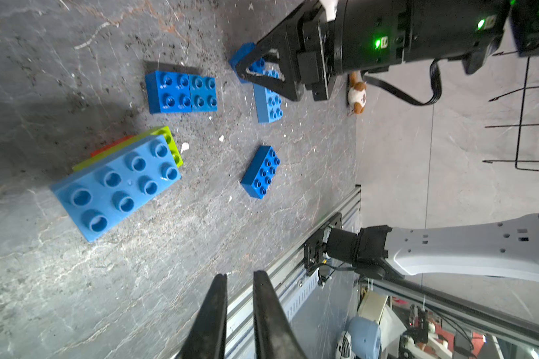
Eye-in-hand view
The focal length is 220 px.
fingertips—the heart at <116, 179> distance?
Approximately 8.6 cm.
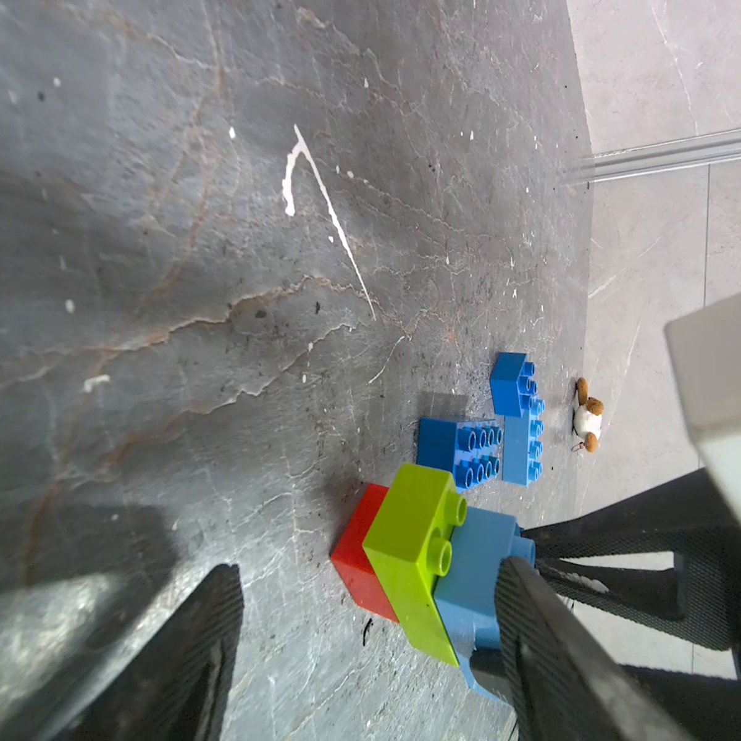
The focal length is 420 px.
fingertips—the light-blue brick at <473, 578> distance?
Approximately 4.8 cm.
